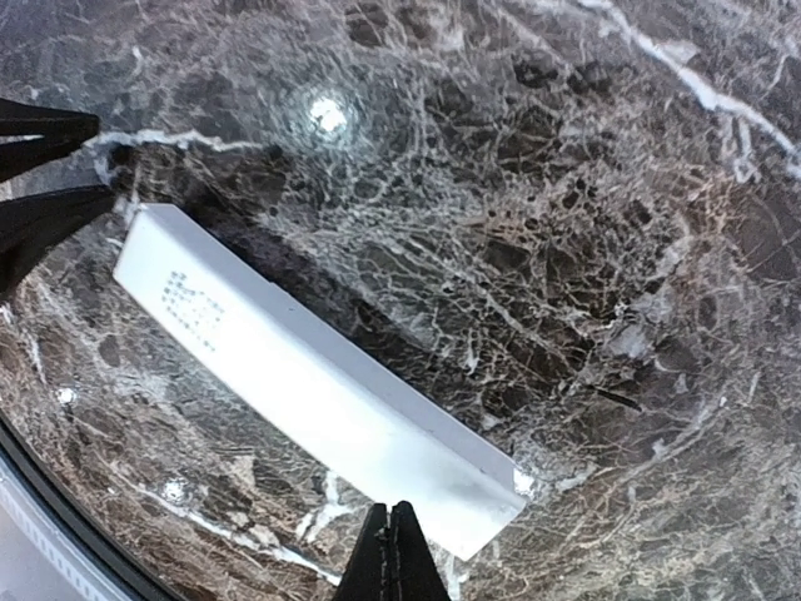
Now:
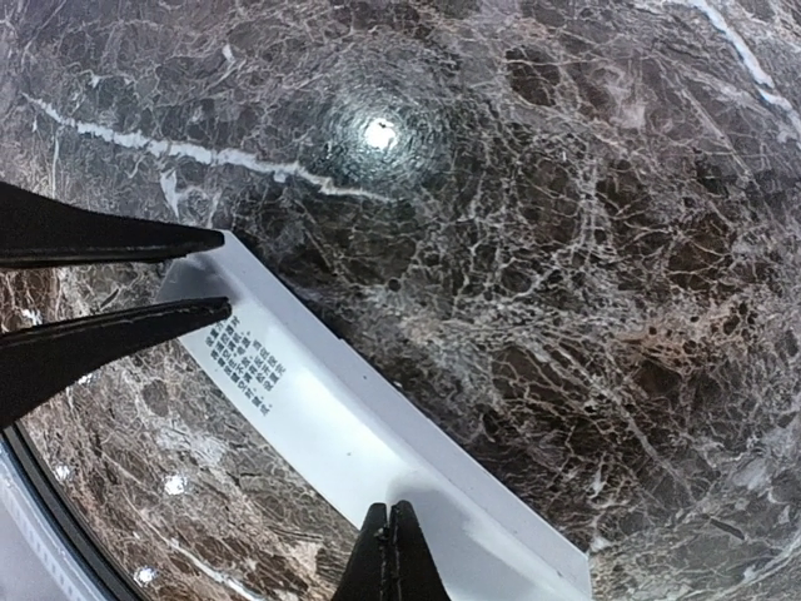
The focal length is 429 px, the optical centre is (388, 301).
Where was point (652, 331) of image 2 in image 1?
[492, 214]
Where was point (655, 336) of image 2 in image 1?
[495, 218]
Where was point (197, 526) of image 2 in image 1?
[156, 464]
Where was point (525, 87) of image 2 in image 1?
[360, 35]
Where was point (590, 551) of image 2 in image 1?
[482, 429]
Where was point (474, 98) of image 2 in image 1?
[321, 52]
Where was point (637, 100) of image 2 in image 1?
[456, 26]
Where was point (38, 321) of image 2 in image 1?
[8, 313]
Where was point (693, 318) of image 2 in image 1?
[530, 198]
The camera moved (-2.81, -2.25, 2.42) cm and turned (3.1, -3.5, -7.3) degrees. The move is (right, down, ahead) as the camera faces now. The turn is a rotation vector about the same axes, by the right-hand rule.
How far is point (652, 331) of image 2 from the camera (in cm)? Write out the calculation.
In image 1: (492, 214)
Lens distortion: too large to triangulate
Depth by eye ≈ 9.7 cm
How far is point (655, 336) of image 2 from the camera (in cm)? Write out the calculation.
In image 1: (495, 218)
Lens distortion: too large to triangulate
Depth by eye ≈ 9.7 cm
